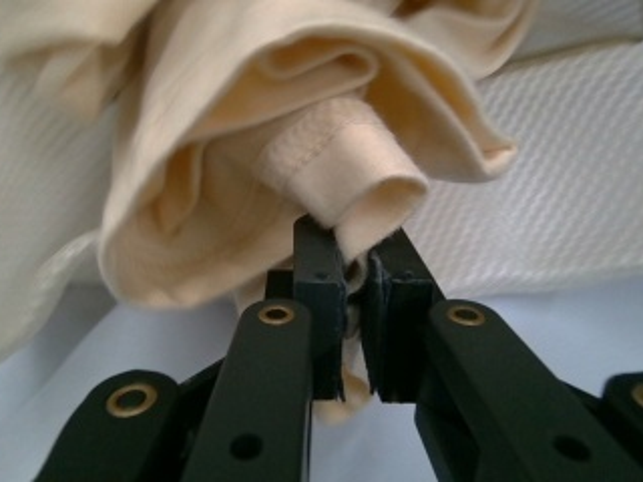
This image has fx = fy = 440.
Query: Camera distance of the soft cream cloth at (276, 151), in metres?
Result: 0.089 m
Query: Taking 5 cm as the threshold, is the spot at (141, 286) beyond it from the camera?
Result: Yes
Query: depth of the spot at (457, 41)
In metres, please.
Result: 0.134 m
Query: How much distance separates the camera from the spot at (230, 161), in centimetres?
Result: 9.2 cm
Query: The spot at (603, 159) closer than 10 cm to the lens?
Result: No
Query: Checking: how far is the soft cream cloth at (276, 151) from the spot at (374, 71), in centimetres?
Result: 2.5 cm
